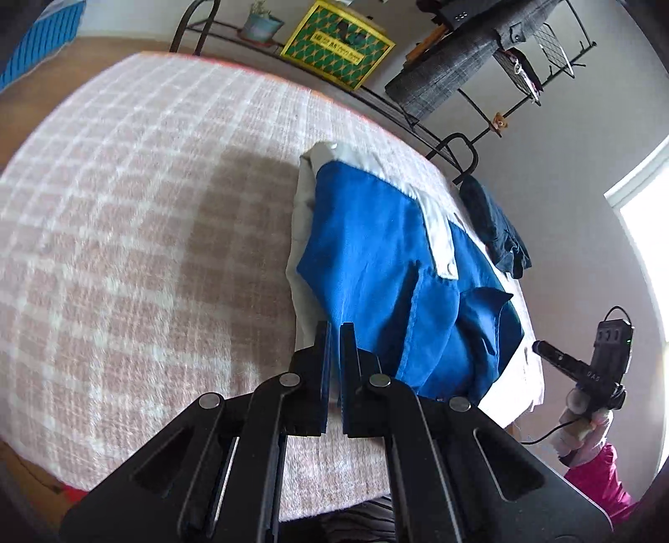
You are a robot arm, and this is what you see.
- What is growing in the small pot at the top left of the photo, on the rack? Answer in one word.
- Plant
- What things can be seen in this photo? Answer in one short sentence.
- There is a checked bed, folded blue and white cloth, a black gripper, a metal rack, a potted plant and a yellow and green bag or box.
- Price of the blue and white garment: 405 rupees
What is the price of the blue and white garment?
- 405 rupees
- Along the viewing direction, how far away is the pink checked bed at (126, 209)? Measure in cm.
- Approximately 17.5 cm.
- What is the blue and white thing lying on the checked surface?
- A piece of folded fabric or clothing
